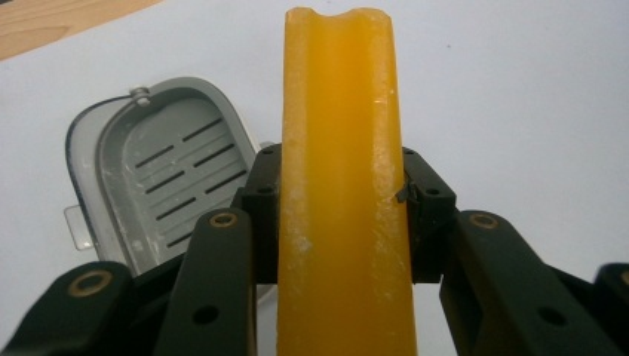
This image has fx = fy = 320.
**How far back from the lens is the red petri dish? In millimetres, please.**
I don't see any red petri dish in this image.

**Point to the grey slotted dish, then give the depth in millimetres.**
(159, 169), 177 millimeters

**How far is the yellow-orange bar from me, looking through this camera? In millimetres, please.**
87 millimeters.

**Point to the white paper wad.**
I can't spot any white paper wad.

